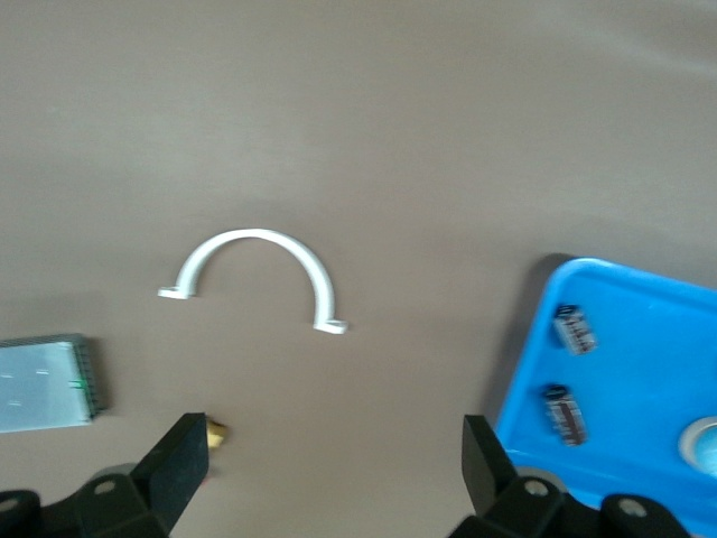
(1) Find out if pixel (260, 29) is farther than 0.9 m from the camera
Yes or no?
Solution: no
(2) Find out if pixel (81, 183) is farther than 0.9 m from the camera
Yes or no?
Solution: no
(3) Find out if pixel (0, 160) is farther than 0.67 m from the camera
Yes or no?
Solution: no
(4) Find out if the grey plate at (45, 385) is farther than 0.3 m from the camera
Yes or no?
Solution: yes
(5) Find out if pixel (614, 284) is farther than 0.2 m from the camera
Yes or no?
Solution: yes
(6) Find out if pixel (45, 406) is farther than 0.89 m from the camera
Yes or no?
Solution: no
